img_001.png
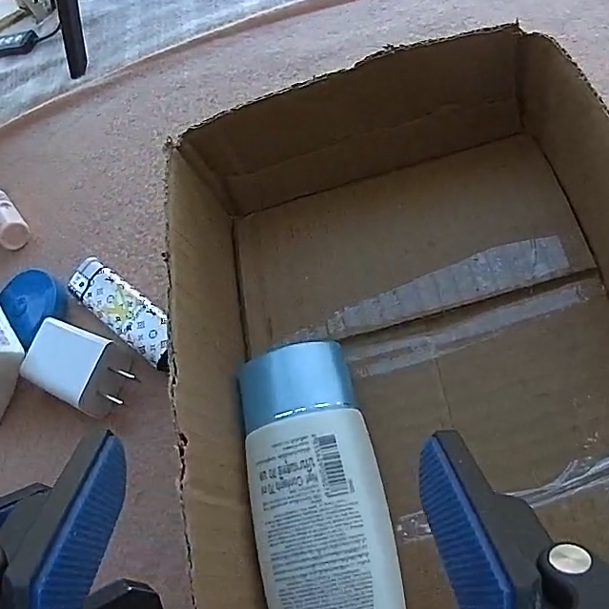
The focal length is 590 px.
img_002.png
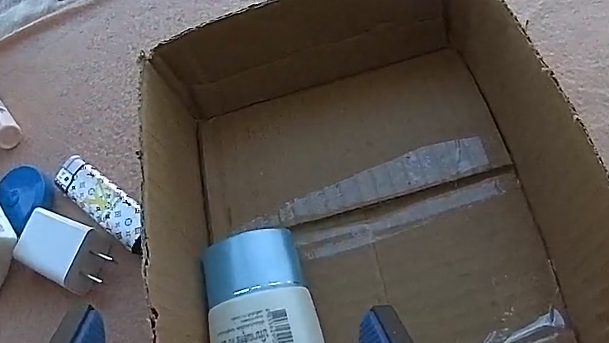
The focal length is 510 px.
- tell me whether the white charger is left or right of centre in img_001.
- left
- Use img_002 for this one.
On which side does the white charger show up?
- left
